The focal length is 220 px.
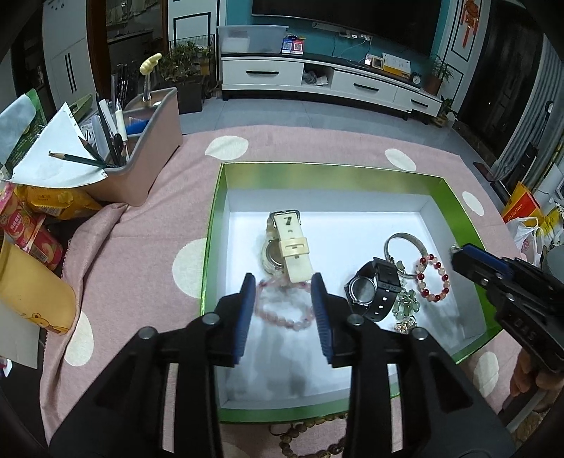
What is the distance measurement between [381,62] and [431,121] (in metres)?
0.897

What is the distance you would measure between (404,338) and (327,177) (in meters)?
0.179

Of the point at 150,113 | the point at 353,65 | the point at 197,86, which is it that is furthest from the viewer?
the point at 353,65

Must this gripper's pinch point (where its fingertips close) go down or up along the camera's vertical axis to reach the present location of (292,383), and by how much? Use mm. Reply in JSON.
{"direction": "down", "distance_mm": 99}

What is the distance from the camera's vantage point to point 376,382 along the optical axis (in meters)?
0.044

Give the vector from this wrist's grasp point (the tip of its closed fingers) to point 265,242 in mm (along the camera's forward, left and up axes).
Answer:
(81, 16, 16)

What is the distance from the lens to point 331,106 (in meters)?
1.548

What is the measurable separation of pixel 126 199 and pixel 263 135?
0.794 feet

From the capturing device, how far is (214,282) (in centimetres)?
14.6

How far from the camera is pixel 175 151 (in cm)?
31.9

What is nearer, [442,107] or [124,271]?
[124,271]

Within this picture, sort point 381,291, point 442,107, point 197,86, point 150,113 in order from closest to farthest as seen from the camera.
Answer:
point 381,291
point 150,113
point 197,86
point 442,107

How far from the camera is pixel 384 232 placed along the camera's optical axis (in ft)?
0.821

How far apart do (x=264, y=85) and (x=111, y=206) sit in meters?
1.552

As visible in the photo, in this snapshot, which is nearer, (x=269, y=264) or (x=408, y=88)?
(x=269, y=264)

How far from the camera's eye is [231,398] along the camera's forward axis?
13.1 centimetres

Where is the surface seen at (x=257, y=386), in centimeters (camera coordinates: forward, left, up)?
(14.1, 2.0, -13.4)

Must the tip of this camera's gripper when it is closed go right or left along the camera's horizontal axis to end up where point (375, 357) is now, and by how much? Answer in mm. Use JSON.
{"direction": "right", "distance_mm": 30}

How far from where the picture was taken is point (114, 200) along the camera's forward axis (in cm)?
23.0

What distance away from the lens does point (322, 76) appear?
143.3 cm

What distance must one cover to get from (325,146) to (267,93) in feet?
4.741

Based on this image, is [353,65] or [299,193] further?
[353,65]

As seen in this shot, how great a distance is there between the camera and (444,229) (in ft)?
0.742

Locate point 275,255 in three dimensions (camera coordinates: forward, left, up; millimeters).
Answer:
(200, 6, -29)

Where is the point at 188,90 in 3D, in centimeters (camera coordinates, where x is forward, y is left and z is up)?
(118.4, 64.1, 91.5)

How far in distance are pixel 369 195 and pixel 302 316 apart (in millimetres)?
157

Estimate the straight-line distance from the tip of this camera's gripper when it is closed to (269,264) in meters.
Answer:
0.069
